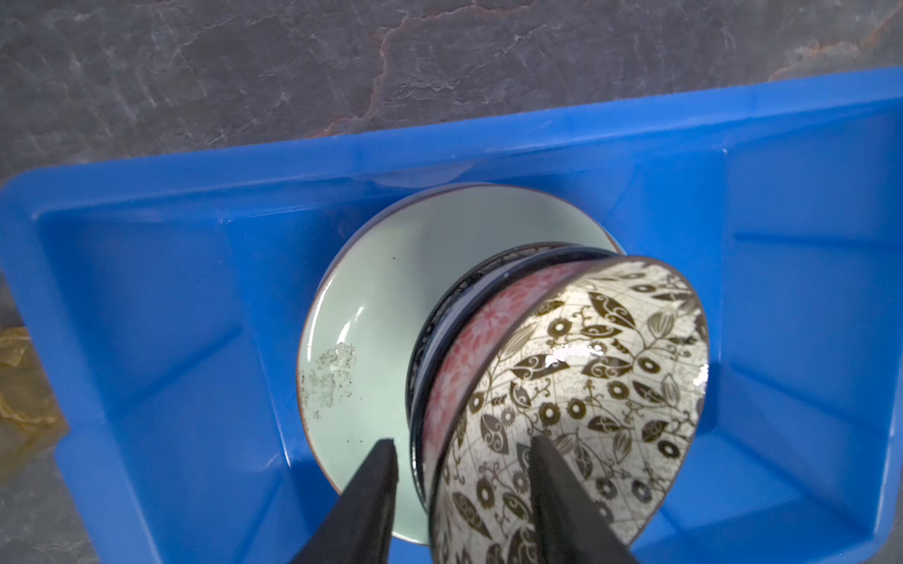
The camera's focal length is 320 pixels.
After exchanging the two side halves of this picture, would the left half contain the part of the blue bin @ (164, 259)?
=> No
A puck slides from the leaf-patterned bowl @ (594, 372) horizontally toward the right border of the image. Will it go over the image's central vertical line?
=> No
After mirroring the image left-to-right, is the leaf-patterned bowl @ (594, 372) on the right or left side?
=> Left
